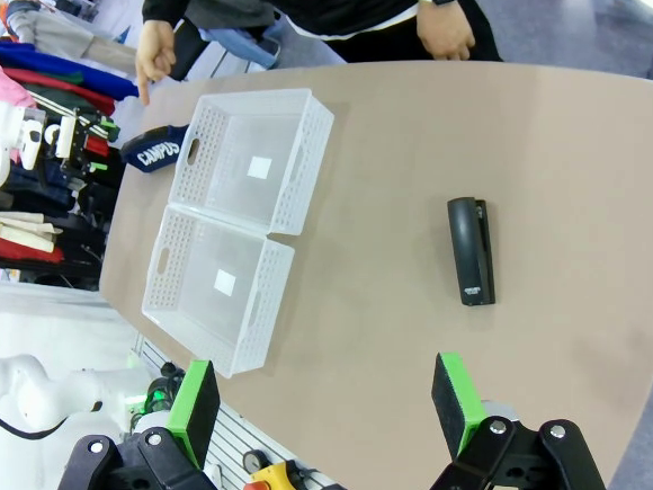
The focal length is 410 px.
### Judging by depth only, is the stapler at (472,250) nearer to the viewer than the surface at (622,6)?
yes

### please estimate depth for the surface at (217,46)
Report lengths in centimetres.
259.7 cm

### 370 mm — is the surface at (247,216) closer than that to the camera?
no

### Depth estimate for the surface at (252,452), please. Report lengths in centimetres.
76.8 cm

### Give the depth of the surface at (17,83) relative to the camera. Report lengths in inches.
52.9 in

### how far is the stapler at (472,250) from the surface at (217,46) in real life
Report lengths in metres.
2.759 m

